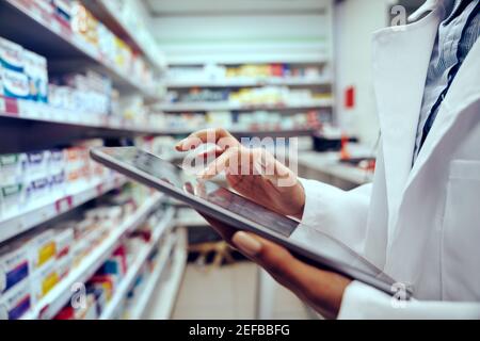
1. Can you tell if point (413, 93) is closer to the camera than point (441, 244)? (Y/N)
N
2. which is nearer, point (351, 234) or the digital tablet
digital tablet
3. What distance separates the tablet screen at (243, 208) from the digital tablet at (244, 214)? Measure in cm.
2.1
4. What's the camera's distance to the tablet screen at (243, 208)? Measure in cm.
31.6
5. Distance of point (440, 293) from camera < 20 centimeters? (Y/N)
N
